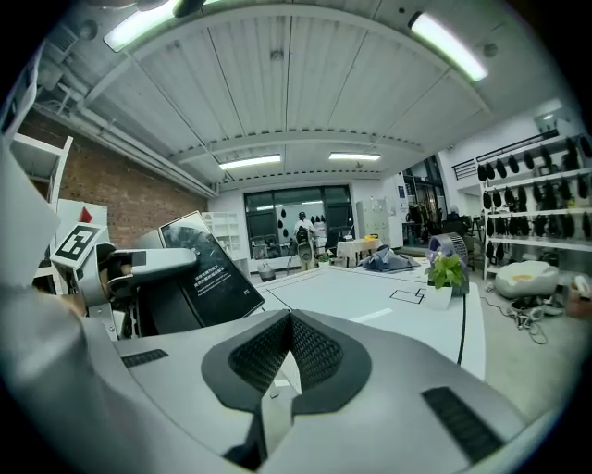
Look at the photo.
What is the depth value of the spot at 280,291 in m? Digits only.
0.58
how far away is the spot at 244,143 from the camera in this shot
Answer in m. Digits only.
2.15
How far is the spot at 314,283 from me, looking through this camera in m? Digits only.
0.62
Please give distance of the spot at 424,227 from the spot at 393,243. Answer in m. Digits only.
1.66
